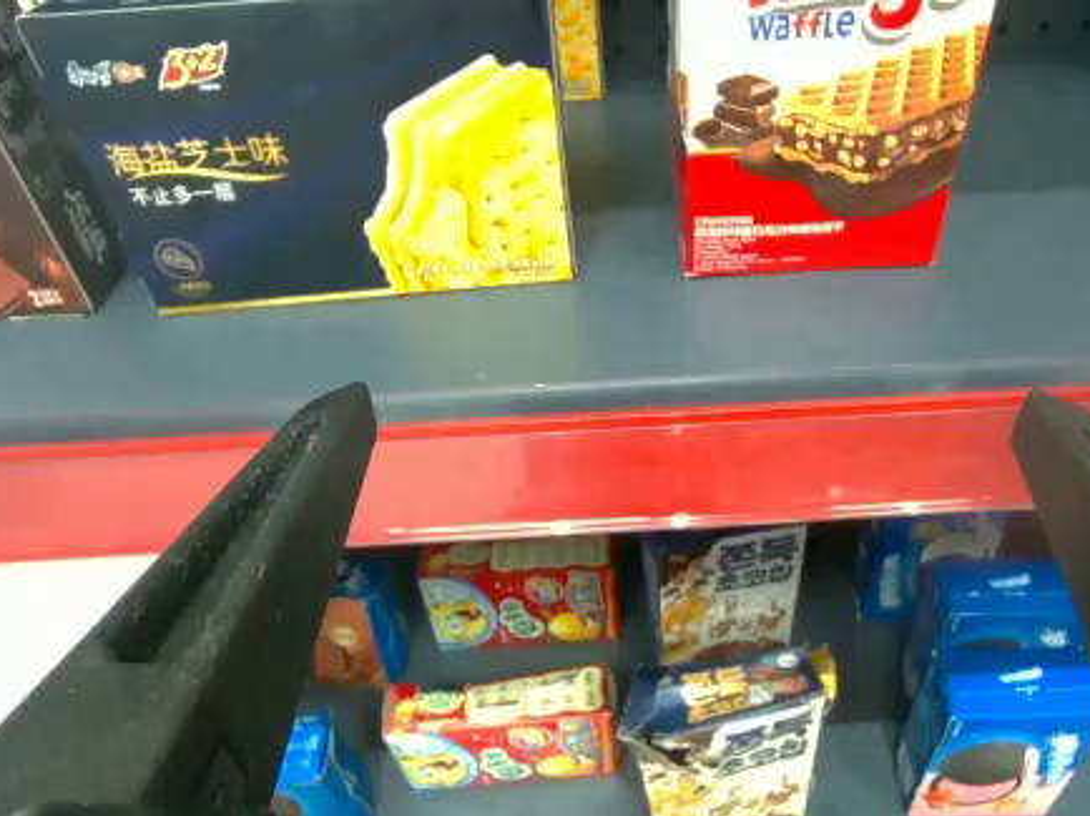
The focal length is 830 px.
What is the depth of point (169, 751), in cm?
7.2
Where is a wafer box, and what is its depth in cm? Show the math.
Pixel: (822, 89)
Edges: (681, 138), (963, 138)
Apparent size = 963 - 681 = 282 px
Real size ≈ 10.0 cm
Distance from the camera = focal length * real size / apparent size = 830 * 10.0 / 282 = 29.4 cm
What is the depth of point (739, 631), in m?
0.572
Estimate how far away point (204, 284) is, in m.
0.302
